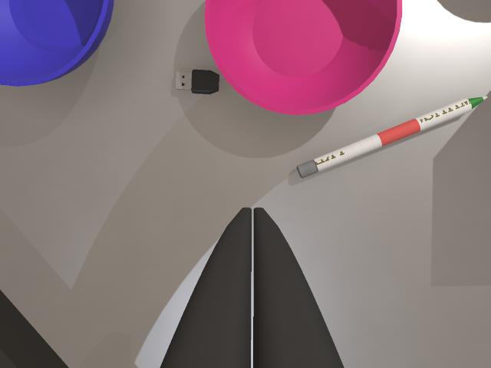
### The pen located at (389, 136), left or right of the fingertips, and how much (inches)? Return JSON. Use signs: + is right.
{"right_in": 3.7}

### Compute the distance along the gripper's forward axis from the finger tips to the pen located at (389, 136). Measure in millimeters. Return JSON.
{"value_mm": 102}

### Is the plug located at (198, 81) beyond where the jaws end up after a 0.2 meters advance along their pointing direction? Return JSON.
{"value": false}

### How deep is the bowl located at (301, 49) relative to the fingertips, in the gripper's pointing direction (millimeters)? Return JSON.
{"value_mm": 146}

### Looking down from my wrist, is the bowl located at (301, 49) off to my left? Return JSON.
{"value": false}

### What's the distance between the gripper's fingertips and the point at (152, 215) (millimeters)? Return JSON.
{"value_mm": 152}

